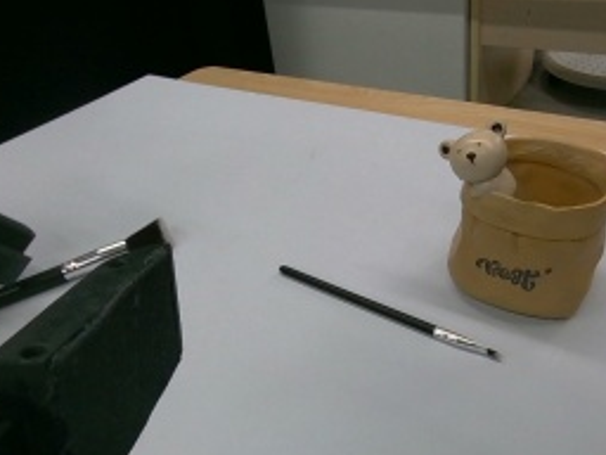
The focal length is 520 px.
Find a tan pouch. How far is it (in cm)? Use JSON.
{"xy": [531, 235], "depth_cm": 25.0}
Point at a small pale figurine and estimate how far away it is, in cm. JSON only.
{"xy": [476, 152], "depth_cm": 24.4}
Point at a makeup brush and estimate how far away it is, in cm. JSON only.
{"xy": [13, 292], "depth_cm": 34.8}
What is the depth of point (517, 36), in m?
1.44
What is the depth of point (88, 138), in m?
0.56
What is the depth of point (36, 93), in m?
1.31
